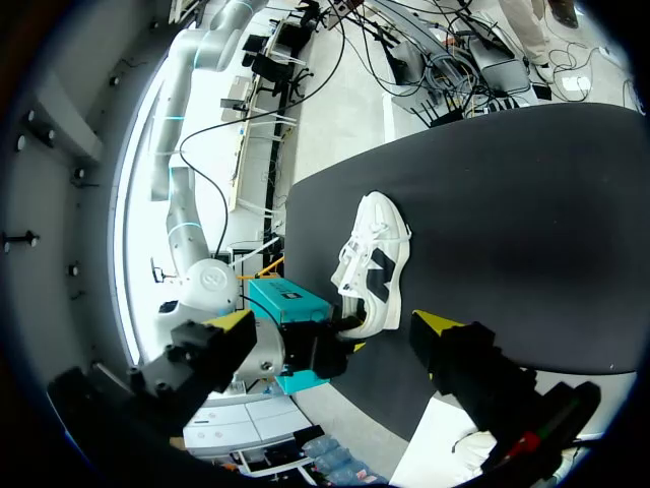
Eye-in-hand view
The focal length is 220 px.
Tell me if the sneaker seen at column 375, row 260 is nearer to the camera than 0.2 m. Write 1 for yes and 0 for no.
0

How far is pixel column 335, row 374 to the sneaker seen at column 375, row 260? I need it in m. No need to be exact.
0.2 m.

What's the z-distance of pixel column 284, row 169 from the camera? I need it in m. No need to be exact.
3.1 m.

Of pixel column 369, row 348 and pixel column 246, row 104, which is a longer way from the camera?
Pixel column 246, row 104.

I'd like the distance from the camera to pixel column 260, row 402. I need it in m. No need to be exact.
2.5 m.

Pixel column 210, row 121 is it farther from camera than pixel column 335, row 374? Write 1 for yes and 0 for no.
1

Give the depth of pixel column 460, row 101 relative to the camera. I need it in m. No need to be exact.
0.8 m.

